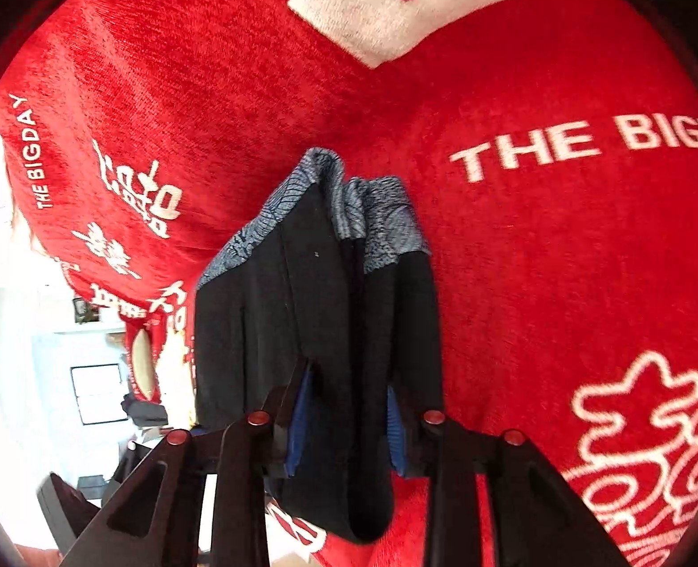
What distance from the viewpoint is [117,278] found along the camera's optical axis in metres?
0.542

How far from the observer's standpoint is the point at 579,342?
3.67 inches

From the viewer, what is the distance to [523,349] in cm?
11.5

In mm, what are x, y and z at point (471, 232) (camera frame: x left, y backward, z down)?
(-70, -145, -30)

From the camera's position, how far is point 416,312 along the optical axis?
0.436 feet

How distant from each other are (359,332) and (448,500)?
91 mm

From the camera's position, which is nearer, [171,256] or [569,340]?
[569,340]

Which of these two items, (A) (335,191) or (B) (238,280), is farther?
(B) (238,280)

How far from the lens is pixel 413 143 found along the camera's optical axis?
0.177 m

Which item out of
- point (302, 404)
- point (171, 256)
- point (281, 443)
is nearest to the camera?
point (281, 443)

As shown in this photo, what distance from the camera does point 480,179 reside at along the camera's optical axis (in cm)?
14.2

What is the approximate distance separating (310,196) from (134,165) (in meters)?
0.202

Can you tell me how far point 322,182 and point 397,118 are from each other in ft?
0.289

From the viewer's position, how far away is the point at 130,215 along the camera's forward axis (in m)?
0.310

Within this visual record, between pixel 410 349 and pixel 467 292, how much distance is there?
1.85 inches

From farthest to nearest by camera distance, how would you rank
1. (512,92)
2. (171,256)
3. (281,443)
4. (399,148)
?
(171,256)
(399,148)
(512,92)
(281,443)

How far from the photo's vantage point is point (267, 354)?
0.159 metres

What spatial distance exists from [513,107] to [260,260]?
196 millimetres

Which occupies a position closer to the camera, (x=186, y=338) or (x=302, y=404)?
(x=302, y=404)

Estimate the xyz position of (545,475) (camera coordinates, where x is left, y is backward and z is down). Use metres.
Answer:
(-0.053, -0.045, 0.050)

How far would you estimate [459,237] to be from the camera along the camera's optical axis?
0.493ft

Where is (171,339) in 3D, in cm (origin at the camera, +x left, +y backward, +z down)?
(53.8, -69.2, 16.2)

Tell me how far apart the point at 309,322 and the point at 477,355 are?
9.0 cm
